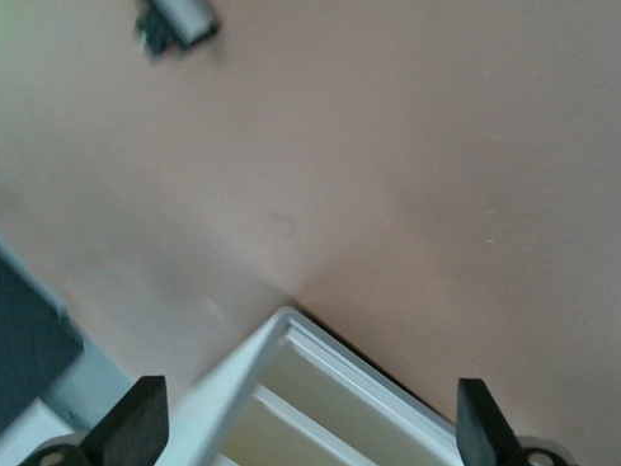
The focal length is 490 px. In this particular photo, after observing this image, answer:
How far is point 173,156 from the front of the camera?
1.456 feet

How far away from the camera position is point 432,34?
277mm

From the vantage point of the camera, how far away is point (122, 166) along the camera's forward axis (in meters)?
0.486

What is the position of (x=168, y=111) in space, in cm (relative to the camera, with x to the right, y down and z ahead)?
(-11.7, -10.1, 41.0)

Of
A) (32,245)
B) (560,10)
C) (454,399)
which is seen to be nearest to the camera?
(560,10)

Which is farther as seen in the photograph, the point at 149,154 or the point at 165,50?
the point at 149,154

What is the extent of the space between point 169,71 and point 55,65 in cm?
12.7

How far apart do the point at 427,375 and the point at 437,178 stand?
234 mm

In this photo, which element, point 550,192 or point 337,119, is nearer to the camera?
point 550,192

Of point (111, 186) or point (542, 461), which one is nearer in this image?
point (542, 461)

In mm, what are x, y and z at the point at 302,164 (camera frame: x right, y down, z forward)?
(-6, -53, 383)

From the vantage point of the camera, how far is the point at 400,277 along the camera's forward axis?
414 mm

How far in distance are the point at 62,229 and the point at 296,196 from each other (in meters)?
0.359

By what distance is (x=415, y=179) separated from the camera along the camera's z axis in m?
0.345

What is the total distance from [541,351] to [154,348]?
531 mm

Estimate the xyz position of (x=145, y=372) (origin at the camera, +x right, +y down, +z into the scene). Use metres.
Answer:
(-0.258, 0.219, 0.795)

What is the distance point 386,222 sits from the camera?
0.382 meters

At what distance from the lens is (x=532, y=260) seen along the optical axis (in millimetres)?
344

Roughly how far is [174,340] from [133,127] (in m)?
0.337

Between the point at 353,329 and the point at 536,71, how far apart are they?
303mm

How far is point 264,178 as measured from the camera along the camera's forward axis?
1.346 feet

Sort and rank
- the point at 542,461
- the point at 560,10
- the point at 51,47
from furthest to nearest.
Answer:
the point at 51,47
the point at 560,10
the point at 542,461

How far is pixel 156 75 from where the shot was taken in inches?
15.41
